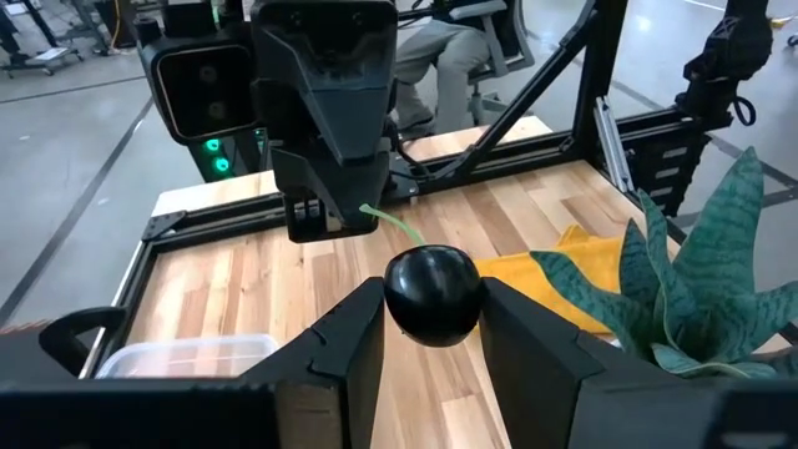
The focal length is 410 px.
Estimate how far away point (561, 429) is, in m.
0.064
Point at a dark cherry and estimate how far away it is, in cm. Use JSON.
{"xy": [433, 282], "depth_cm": 9.4}
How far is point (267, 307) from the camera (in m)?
0.529
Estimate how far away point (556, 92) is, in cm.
285.6
